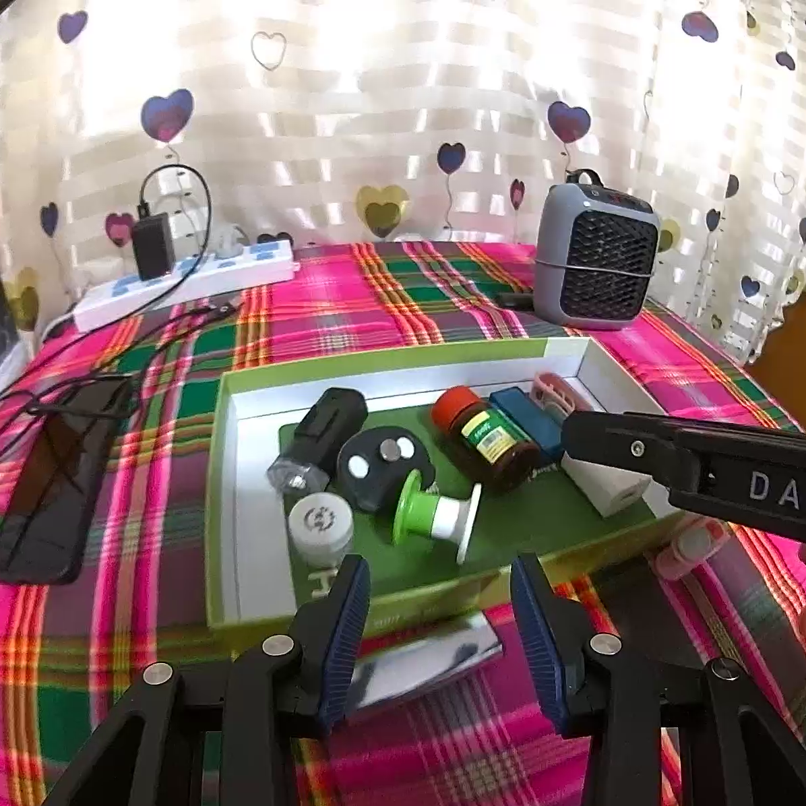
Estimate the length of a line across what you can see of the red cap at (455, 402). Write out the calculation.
Physical size ~ 2.6 cm
Opposite edges: (435, 425), (469, 388)
Size in the image = sqrt((469 - 435)**2 + (425 - 388)**2) = 50 px
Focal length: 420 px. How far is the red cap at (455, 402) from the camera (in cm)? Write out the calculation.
Depth = focal length * physical size / size in the image = 420 * 2.6 / 50 = 21.8 cm
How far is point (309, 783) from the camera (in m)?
0.11
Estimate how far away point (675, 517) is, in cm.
16.8
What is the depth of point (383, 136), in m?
0.38
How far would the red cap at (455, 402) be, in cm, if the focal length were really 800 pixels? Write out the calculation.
Depth = focal length * physical size / size in the image = 800 * 2.6 / 50 = 41.6 cm
